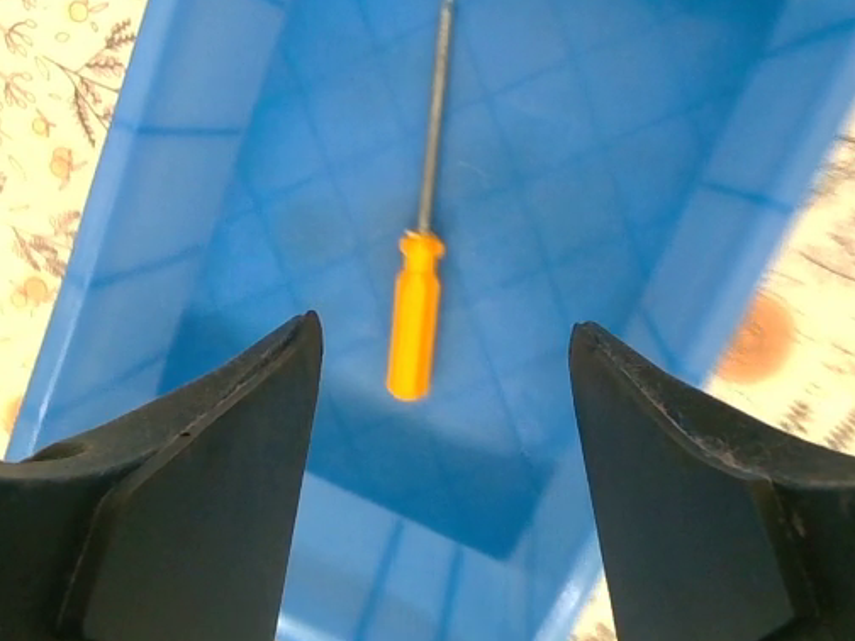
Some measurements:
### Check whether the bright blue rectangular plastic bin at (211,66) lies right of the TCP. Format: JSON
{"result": false}

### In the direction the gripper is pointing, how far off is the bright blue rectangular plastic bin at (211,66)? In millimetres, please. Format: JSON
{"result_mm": 118}

